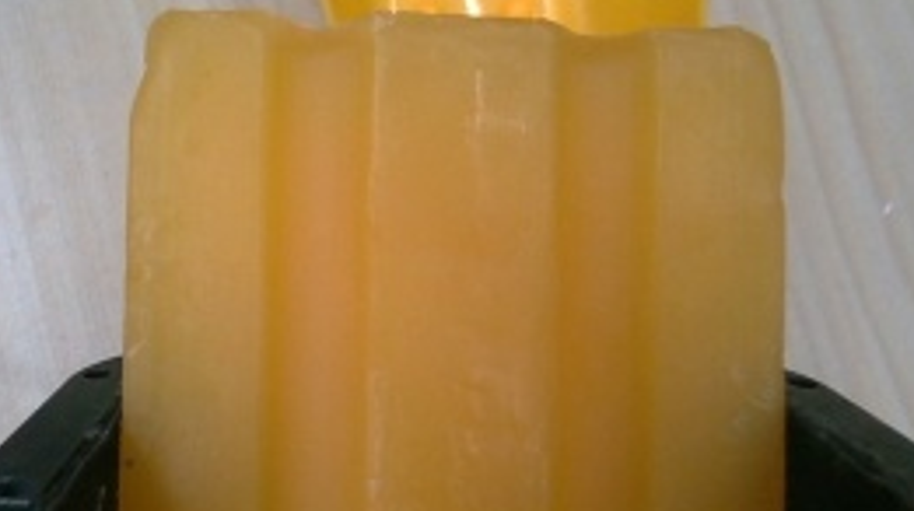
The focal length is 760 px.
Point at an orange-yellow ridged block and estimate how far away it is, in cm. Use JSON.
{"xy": [449, 505], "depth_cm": 7.0}
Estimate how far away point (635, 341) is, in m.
0.072
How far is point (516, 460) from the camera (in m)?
0.070
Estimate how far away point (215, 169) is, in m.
0.073
